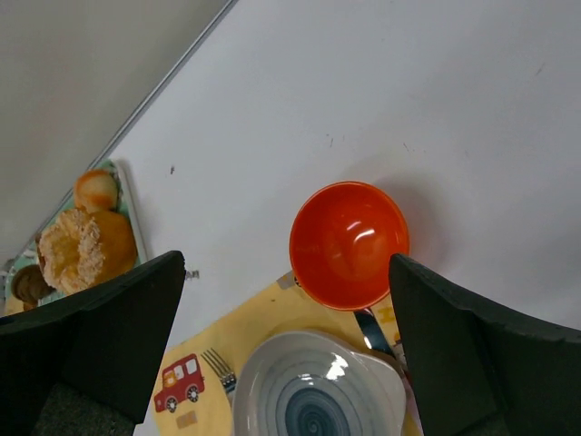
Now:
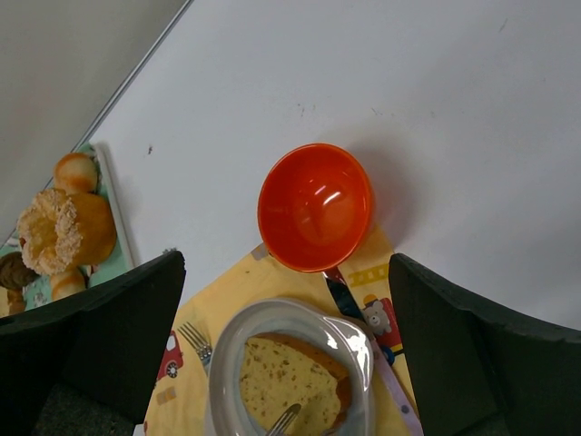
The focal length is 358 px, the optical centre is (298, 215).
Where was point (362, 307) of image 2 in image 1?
[392, 343]
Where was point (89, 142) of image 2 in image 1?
[109, 158]
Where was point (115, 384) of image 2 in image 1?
on the gripper
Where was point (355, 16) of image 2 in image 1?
[386, 50]
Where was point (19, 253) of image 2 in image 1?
[37, 267]
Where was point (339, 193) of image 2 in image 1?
[371, 229]
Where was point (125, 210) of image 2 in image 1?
[146, 229]
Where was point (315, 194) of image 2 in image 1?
[347, 230]
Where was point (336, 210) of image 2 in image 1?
[368, 246]
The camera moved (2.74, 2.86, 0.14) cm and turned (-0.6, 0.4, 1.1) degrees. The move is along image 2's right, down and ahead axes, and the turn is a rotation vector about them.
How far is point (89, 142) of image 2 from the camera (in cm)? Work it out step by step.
Match in image 1: (109, 158)
Lens distortion: small
Without the rotation = (109, 158) rotated by (0.6, -0.4, -1.1) degrees = (104, 158)
Parallax in y = 158 - 142 = 16 px
Pixels from centre = 158 - 215 = -57 px
Depth = (focal length · move down - pixels from centre · move ahead) / parallax = (358 · 2.86 - (-57) · 0.14) / 16 = (1023.88 - (-7.98)) / 16 = 1031.86 / 16 = 64.5 cm
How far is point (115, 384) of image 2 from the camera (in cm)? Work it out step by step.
Match in image 1: it moves with the camera, so can't triangulate
Depth ≈ 9.9 cm
